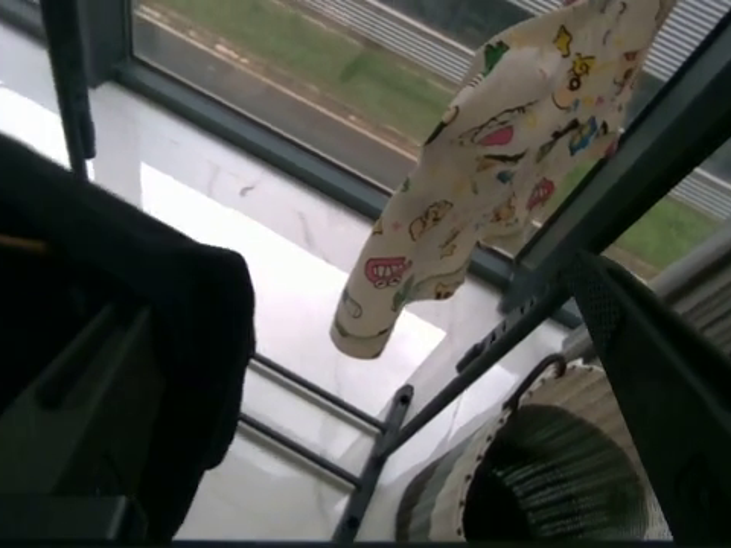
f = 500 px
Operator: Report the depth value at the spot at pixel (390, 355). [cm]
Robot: About 117.9 centimetres.
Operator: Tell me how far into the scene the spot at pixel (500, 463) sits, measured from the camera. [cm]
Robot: About 101.3 centimetres.
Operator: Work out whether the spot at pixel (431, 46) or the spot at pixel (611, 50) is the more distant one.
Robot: The spot at pixel (431, 46).
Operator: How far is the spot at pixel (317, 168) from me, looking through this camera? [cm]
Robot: About 141.7 centimetres.
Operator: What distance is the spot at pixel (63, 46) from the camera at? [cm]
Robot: About 61.9 centimetres.
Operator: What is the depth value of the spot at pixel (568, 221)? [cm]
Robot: About 120.3 centimetres.
